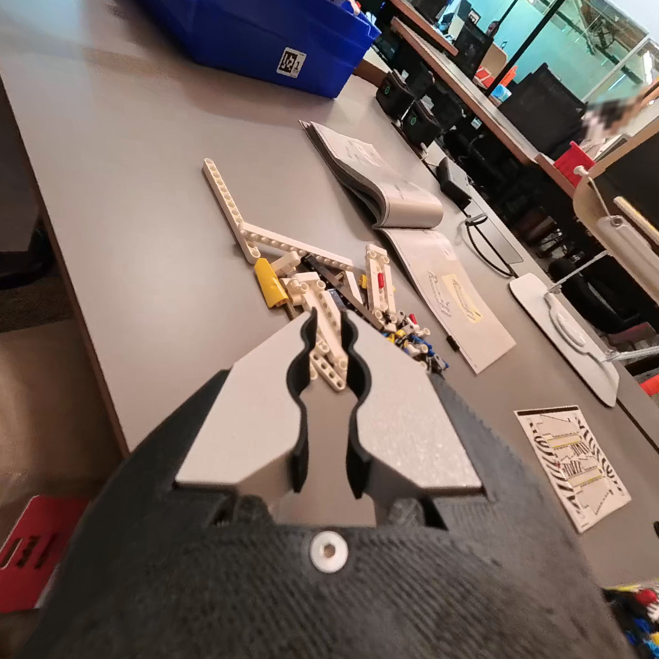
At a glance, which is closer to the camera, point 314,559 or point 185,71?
point 314,559

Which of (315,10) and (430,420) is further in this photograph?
(315,10)

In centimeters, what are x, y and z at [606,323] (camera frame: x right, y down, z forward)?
(157.8, -3.2, 175.7)

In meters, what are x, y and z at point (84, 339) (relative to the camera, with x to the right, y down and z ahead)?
(-0.120, 0.005, 0.151)

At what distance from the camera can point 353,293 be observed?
259 mm

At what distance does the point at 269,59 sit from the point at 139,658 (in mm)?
521

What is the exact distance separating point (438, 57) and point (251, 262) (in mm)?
2445

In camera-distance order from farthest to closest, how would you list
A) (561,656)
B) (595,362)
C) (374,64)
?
1. (374,64)
2. (595,362)
3. (561,656)

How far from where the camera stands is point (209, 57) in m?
0.35

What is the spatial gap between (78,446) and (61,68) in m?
0.27

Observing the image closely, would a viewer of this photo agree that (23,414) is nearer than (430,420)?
No

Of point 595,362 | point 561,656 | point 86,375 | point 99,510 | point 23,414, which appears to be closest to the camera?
point 561,656

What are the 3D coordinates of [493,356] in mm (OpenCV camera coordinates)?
(179, 30, 337)

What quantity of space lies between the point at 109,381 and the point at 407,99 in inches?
29.35

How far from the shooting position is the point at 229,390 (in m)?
0.09

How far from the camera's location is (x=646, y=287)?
36.6cm

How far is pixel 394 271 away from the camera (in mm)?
329

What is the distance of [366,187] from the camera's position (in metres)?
0.35

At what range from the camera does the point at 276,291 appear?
0.21 meters

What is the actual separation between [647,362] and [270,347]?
2231mm

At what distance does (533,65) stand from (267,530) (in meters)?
7.21

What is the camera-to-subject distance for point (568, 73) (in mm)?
4814

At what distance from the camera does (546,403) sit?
344mm
